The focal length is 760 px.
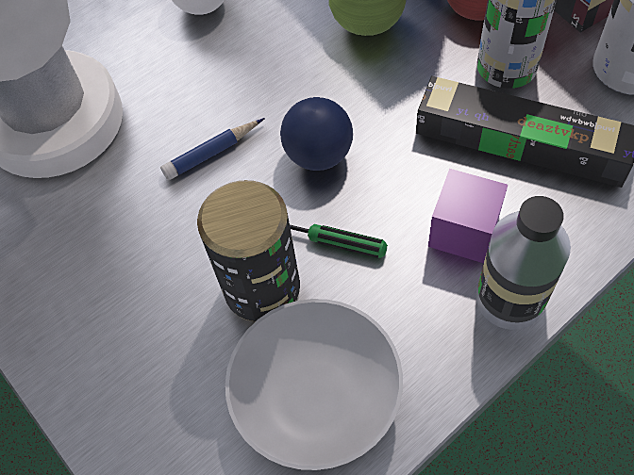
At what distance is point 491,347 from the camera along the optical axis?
617 millimetres

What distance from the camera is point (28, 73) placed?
63.1cm

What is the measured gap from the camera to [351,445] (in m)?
0.57

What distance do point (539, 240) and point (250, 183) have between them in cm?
21.2

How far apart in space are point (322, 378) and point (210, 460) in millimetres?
106

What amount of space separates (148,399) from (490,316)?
285 mm

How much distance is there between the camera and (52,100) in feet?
2.26

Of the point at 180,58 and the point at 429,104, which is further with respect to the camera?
the point at 180,58

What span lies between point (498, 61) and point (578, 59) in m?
0.10

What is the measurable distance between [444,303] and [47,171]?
0.39 meters

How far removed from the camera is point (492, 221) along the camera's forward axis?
2.022 feet

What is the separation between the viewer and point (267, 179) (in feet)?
2.34

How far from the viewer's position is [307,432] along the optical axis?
588 millimetres

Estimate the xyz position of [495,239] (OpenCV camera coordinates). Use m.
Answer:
(0.131, 0.002, 0.554)

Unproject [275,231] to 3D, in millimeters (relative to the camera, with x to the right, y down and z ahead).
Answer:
(-29, -4, 543)

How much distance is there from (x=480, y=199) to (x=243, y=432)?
26.7 cm

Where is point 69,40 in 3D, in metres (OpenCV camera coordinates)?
(-0.266, -0.212, 0.820)

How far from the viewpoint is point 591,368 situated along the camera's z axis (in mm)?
1252

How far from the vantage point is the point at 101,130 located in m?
0.72
